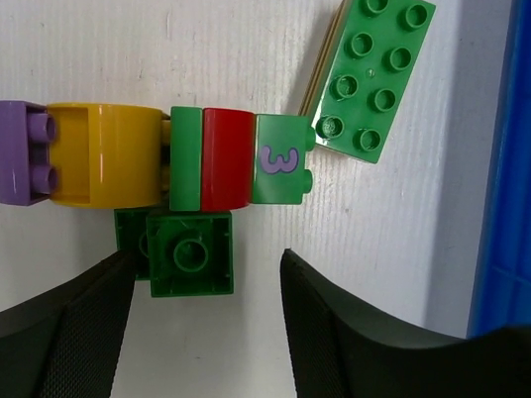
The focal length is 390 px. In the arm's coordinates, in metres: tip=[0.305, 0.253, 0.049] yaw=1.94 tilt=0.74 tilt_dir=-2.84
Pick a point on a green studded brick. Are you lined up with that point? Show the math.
Green studded brick: at (374, 38)
Going straight down, the gripper lands at: (205, 257)
Error right in the picture ≈ 0.064 m
Error up in the picture ≈ 0.083 m
Picture right, in the arm's axes = (cos(yaw), sin(yaw)) = (cos(1.94), sin(1.94)) = (-0.361, 0.933)
Picture up, in the arm's axes = (-sin(yaw), cos(yaw)) = (-0.933, -0.361)
Move = error right · picture right + error up · picture up = 0.064 · (-0.361, 0.933) + 0.083 · (-0.933, -0.361) = (-0.101, 0.030) m
New position = tip + move = (0.305, 0.253) + (-0.101, 0.030) = (0.204, 0.283) m
Length of the move = √((-0.101)² + 0.030²) = 0.105 m
Lined up (within 0.02 m)? 0.105 ≥ 0.02, so no
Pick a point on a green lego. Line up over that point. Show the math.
Green lego: at (284, 137)
Going straight down, the gripper lands at: (205, 257)
Error right in the picture ≈ 0.027 m
Error up in the picture ≈ 0.045 m
Picture right, in the arm's axes = (cos(yaw), sin(yaw)) = (cos(1.94), sin(1.94)) = (-0.361, 0.933)
Picture up, in the arm's axes = (-sin(yaw), cos(yaw)) = (-0.933, -0.361)
Move = error right · picture right + error up · picture up = 0.027 · (-0.361, 0.933) + 0.045 · (-0.933, -0.361) = (-0.052, 0.009) m
New position = tip + move = (0.305, 0.253) + (-0.052, 0.009) = (0.253, 0.262) m
Length of the move = √((-0.052)² + 0.009²) = 0.053 m
Lined up to begin with (within 0.02 m)? 0.053 ≥ 0.02, so no
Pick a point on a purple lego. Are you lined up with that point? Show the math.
Purple lego: at (22, 132)
Going straight down, the gripper lands at: (205, 257)
Error right in the picture ≈ -0.056 m
Error up in the picture ≈ 0.045 m
Picture right, in the arm's axes = (cos(yaw), sin(yaw)) = (cos(1.94), sin(1.94)) = (-0.361, 0.933)
Picture up, in the arm's axes = (-sin(yaw), cos(yaw)) = (-0.933, -0.361)
Move = error right · picture right + error up · picture up = -0.056 · (-0.361, 0.933) + 0.045 · (-0.933, -0.361) = (-0.022, -0.068) m
New position = tip + move = (0.305, 0.253) + (-0.022, -0.068) = (0.283, 0.185) m
Length of the move = √((-0.022)² + (-0.068)²) = 0.071 m
Lined up (within 0.02 m)? 0.071 ≥ 0.02, so no
